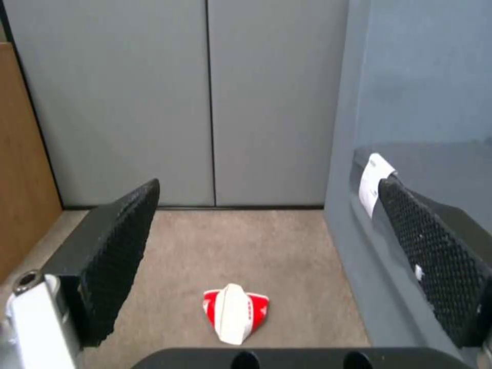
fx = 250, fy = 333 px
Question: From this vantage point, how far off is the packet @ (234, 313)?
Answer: 58.4 centimetres

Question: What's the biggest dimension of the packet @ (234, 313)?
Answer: 14.9 centimetres

